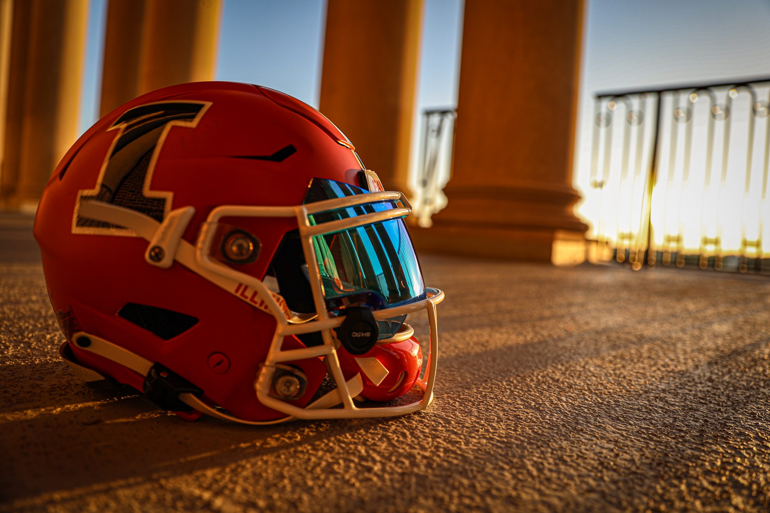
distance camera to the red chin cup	583 millimeters
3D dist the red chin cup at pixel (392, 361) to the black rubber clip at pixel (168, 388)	181 millimeters
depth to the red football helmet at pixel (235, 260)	513 millimeters
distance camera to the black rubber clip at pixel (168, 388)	524 millimeters
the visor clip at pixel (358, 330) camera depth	516 millimeters
